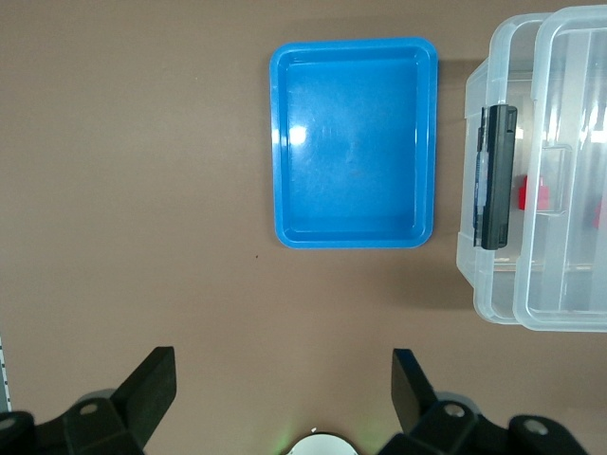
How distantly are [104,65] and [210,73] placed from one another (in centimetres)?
18.6

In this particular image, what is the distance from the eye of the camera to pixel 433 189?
61.1 centimetres

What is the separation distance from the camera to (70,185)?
669 millimetres

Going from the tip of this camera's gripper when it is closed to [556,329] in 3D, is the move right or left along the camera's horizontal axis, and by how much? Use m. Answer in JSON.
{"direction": "right", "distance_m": 0.333}

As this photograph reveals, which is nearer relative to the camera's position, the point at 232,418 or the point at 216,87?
the point at 216,87

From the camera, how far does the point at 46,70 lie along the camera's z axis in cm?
63.6

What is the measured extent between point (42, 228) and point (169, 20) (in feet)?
1.467

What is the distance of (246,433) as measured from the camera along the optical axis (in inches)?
28.93

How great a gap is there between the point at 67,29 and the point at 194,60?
0.225 m

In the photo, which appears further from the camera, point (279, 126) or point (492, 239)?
point (279, 126)

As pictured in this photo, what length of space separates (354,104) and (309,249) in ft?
0.854

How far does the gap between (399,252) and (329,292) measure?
145 mm

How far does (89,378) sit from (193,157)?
49.7cm

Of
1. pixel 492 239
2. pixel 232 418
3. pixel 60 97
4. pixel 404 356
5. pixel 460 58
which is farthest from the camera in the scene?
pixel 232 418

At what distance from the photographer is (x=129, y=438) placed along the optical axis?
0.279ft

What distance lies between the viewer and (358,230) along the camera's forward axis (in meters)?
0.647

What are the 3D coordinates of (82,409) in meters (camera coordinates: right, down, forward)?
(-0.064, 0.050, 0.103)

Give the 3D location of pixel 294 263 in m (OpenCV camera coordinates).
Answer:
(-0.022, 0.057, 0.667)

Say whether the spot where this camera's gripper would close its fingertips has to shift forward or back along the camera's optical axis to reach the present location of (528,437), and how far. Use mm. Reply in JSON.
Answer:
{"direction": "back", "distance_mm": 72}

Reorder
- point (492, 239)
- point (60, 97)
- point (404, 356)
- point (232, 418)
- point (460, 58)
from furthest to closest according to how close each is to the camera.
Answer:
point (232, 418)
point (60, 97)
point (460, 58)
point (492, 239)
point (404, 356)

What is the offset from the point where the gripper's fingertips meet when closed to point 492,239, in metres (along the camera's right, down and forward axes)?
(0.247, -0.052, 0.301)

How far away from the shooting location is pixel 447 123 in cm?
60.9

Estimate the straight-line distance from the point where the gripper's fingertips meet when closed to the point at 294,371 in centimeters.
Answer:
57.8

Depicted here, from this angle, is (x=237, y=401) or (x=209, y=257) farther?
(x=237, y=401)

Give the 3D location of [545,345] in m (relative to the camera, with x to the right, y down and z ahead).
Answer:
(0.436, 0.208, 0.664)

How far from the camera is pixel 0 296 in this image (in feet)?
2.350

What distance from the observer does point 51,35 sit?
0.625 metres
